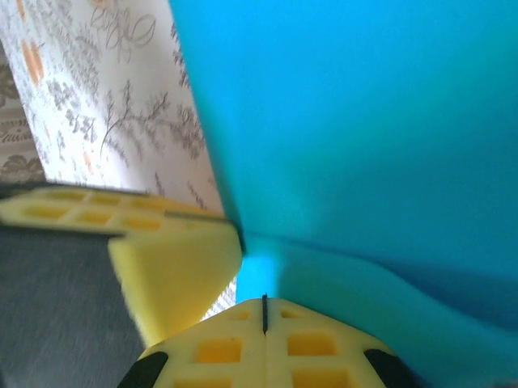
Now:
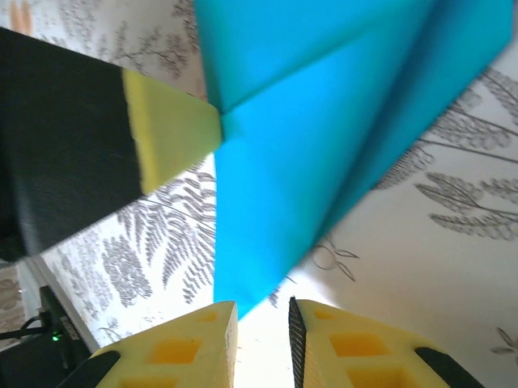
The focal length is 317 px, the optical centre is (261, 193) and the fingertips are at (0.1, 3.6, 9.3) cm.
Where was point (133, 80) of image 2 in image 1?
[121, 253]
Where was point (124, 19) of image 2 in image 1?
[128, 77]
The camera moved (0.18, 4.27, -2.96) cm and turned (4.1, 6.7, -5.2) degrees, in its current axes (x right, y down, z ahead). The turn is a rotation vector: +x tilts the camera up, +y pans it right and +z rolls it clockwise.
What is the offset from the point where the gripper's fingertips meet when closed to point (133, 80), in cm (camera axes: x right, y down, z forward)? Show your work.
Same point in image 1: (121, 253)
Lens distortion: small
Without the rotation = (121, 253) rotated by (-4.1, -6.7, 5.2) degrees = (65, 266)
Shift in y = 266 - 80 = 186 px
Pixels from centre = 266 - 193 = 73 px
Depth = (focal length * move down - pixels from centre * move ahead) / shift = (317 * 4.27 - 73 * (-2.96)) / 186 = (1353.59 - (-216.08)) / 186 = 1569.67 / 186 = 8.4 cm
Right of the camera = (x - centre x) * depth / focal length = (133 - 261) * 8.4 / 317 = -3.4 cm
Down from the camera = (y - centre y) * depth / focal length = (80 - 193) * 8.4 / 317 = -3.0 cm
Offset = (right, down, depth) - fingertips = (-3.4, -3.0, 8.4) - (0.1, 3.6, 9.3) = (-3.5, -6.6, -0.9) cm
Is that point where the fingertips would close? no
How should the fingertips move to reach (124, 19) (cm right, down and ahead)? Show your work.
Same point in image 1: (128, 77)
Lens distortion: small
Without the rotation = (128, 77) rotated by (-4.1, -6.7, 5.2) degrees = (97, 83)
Shift in y = 83 - 19 = 64 px
Pixels from centre = 83 - 193 = -110 px
Depth = (focal length * move down - pixels from centre * move ahead) / shift = (317 * 4.27 - (-110) * (-2.96)) / 64 = (1353.59 - 325.6) / 64 = 1027.99 / 64 = 16.1 cm
Right of the camera ~ -7.1 cm
Down from the camera ~ -9.0 cm
Offset = (right, down, depth) - fingertips = (-7.1, -9.0, 16.1) - (0.1, 3.6, 9.3) = (-7.2, -12.6, 6.8) cm
Is that point where the fingertips would close? no
